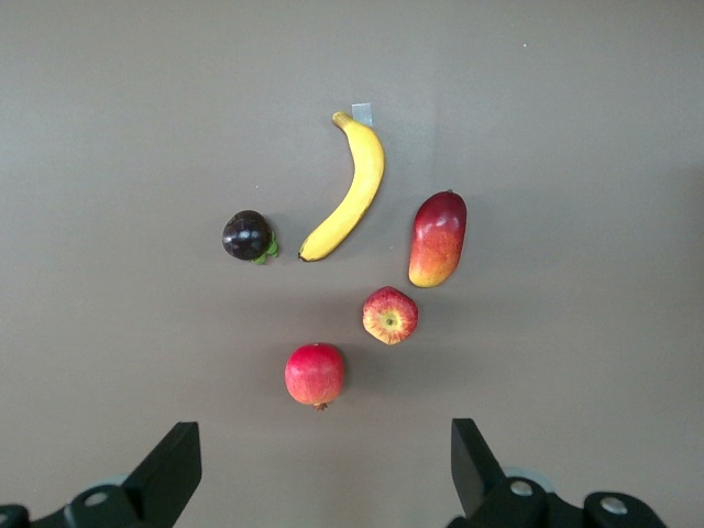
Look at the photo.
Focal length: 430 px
Q1. Is the apple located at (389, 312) placed to the right of the hand? True or false?
A1. True

Q2. The apple doesn't move. Which way, right or left, does the dark purple fruit located at (248, 235) need to travel in the image to reach it?
A2. right

Q3. Name the horizontal direction in the image that the long yellow banana should be moved to align with the gripper.
A3. right

Q4. Which vertical direction in the image leads the gripper toward the long yellow banana?
A4. up

Q5. Would a 200 mm advance of the gripper leave its fingertips short of the spot where they're even with the long yellow banana? True or false?
A5. True

